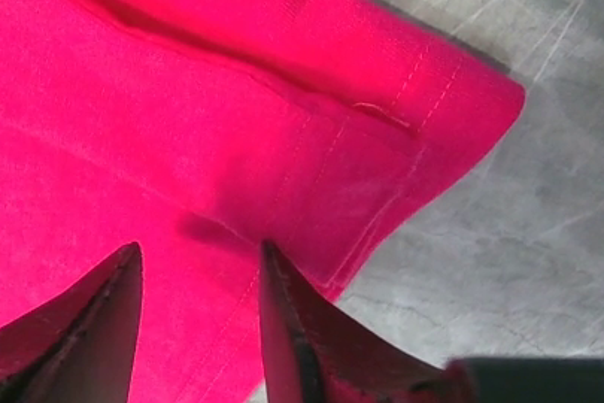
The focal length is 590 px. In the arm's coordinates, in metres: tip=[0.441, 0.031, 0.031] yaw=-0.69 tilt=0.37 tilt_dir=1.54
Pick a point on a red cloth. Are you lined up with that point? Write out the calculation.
Red cloth: at (14, 67)
Spot straight below the gripper: (209, 231)
Error right in the picture ≈ -0.048 m
Error up in the picture ≈ 0.044 m
Picture right, in the arm's axes = (cos(yaw), sin(yaw)) = (cos(-0.69), sin(-0.69)) = (0.771, -0.637)
Picture up, in the arm's axes = (-sin(yaw), cos(yaw)) = (0.637, 0.771)
Move = error right × picture right + error up × picture up = -0.048 × (0.771, -0.637) + 0.044 × (0.637, 0.771) = (-0.009, 0.065) m
New position = tip + move = (0.441, 0.031) + (-0.009, 0.065) = (0.432, 0.096) m
Length of the move = √((-0.009)² + 0.065²) = 0.066 m
Lined up (within 0.02 m)? 0.066 ≥ 0.02, so no
